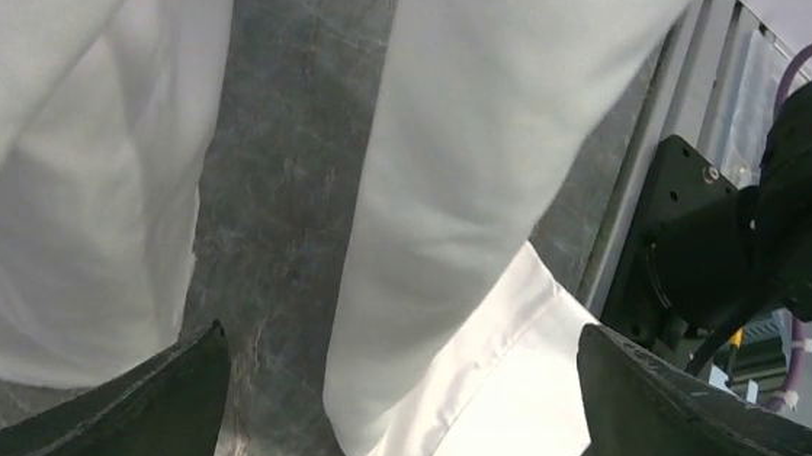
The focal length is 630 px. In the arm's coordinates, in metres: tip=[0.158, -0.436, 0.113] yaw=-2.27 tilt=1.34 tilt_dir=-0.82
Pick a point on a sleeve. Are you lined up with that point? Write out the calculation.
Sleeve: pixel (541, 0)
Spot straight below the gripper: (285, 416)
Error right in the image: about -0.014 m, ignoring height (the point only appears right of the landing spot because of the viewpoint)
Error up in the image: about 0.030 m
Image right, in the arm's axes = (cos(yaw), sin(yaw)) = (cos(-2.27), sin(-2.27)) = (-0.644, -0.765)
Image up, in the arm's axes = (-sin(yaw), cos(yaw)) = (0.765, -0.644)
Move = error right * image right + error up * image up = -0.014 * (-0.644, -0.765) + 0.030 * (0.765, -0.644) = (0.032, -0.009) m
Goal = tip + move = (0.158, -0.436) + (0.032, -0.009) = (0.190, -0.445) m
Length of the move = sqrt(0.032^2 + (-0.009)^2) = 0.033 m
Lined up (within 0.02 m)? 0.033 >= 0.02, so no
